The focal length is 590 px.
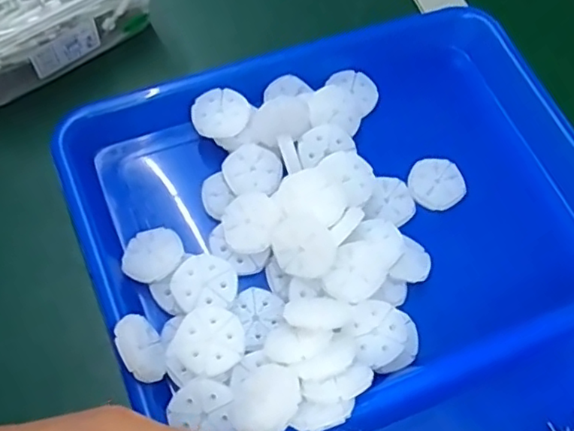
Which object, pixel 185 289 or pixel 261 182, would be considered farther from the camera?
pixel 261 182

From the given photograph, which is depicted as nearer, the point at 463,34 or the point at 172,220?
the point at 172,220

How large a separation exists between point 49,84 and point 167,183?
120 mm

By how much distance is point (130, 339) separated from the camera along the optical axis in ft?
1.001

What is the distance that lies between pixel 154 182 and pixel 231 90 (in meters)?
0.081

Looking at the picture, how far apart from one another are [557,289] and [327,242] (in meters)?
0.179

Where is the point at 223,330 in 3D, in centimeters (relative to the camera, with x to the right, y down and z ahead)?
(-3.5, 6.4, 32.3)

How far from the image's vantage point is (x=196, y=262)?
0.354m

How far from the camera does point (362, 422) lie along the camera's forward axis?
1.026 feet

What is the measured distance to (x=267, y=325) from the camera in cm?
34.9

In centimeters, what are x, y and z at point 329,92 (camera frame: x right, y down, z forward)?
(2.9, -8.3, 41.0)

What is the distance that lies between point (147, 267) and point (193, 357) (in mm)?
68

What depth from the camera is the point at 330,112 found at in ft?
1.333

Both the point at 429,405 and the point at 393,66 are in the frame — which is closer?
the point at 429,405

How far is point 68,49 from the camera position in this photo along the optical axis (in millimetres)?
418

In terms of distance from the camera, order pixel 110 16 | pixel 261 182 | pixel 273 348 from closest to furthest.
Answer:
pixel 273 348, pixel 261 182, pixel 110 16

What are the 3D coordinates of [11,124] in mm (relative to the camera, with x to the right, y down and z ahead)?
(-193, -63, 422)

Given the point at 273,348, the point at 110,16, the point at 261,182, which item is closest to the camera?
the point at 273,348

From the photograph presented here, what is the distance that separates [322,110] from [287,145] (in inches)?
1.59

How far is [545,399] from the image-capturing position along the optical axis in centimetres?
33.9

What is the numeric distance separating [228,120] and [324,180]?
0.086 meters

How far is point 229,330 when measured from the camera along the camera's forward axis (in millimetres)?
324

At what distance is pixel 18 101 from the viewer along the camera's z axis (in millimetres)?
426
